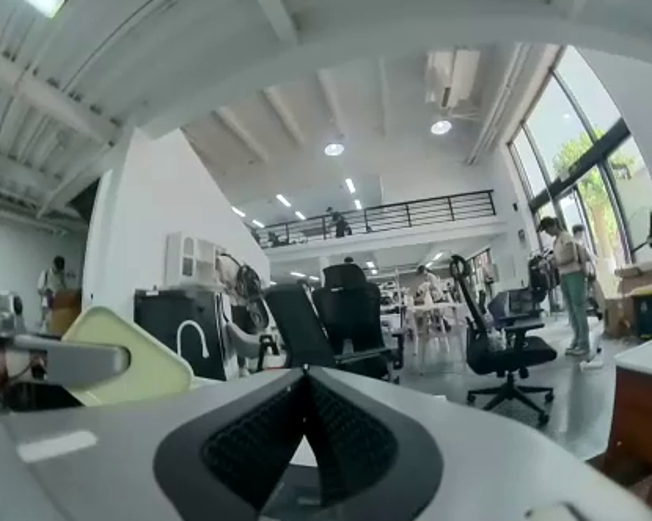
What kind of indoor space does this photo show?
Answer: An open workshop or office with a high ceiling
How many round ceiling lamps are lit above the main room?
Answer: Two
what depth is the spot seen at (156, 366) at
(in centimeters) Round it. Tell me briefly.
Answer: That's 18 centimeters.
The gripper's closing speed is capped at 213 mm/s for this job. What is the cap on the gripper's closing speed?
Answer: 213 mm/s
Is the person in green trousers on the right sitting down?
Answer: No, they're standing.
